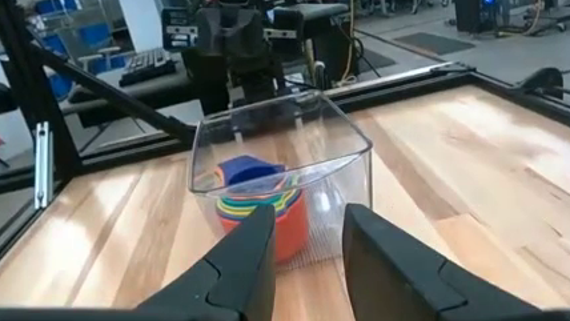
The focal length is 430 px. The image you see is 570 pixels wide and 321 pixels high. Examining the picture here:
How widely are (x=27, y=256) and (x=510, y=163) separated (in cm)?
56.3

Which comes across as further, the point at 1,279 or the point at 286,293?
the point at 1,279

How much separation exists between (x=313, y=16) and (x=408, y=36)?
3.779 m

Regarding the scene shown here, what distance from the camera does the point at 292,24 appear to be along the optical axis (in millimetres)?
549

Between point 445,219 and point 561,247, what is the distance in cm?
9.5

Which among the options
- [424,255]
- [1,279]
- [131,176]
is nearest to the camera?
[424,255]

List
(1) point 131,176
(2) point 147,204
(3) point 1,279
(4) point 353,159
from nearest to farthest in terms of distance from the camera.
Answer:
(4) point 353,159 < (3) point 1,279 < (2) point 147,204 < (1) point 131,176

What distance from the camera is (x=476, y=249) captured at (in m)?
0.369

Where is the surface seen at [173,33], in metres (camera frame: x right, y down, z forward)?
(-0.146, -0.166, 0.560)

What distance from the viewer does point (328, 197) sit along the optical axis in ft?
1.215

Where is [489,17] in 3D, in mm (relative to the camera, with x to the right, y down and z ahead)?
(1803, -1262, 3845)

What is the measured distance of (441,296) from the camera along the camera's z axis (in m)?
0.064

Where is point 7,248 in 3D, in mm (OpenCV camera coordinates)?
(-349, 110, 533)

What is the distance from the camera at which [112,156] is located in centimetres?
74.9

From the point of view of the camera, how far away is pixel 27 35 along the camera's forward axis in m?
0.666

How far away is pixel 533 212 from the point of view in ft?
1.310

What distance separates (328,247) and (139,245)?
0.213m

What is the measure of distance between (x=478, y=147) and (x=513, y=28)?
3.886m

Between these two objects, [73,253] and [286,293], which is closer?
[286,293]

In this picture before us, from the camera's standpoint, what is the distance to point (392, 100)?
0.766 meters

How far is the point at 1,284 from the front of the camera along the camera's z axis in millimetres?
452

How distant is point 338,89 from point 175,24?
35.0 cm

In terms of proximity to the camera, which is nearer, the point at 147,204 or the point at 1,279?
the point at 1,279
